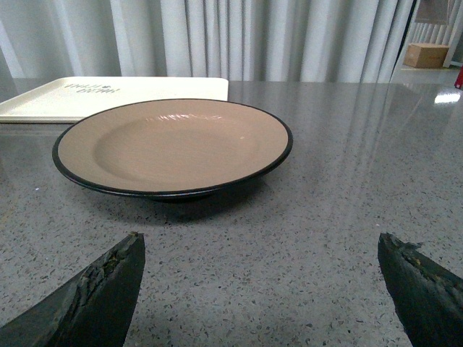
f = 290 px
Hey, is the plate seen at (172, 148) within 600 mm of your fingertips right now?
yes

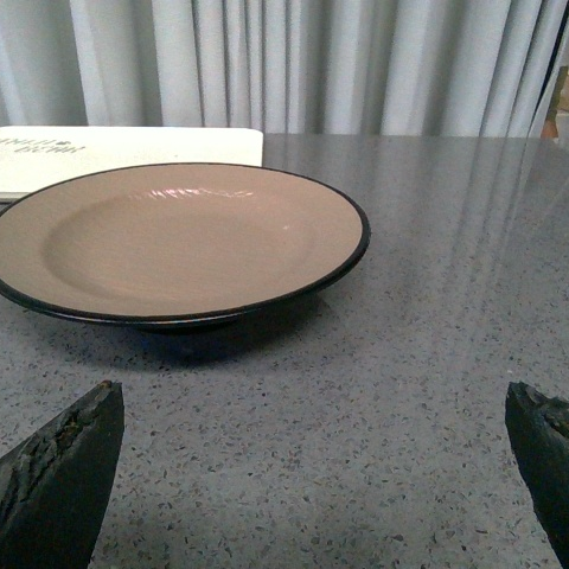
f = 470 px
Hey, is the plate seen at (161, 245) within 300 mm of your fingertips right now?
yes

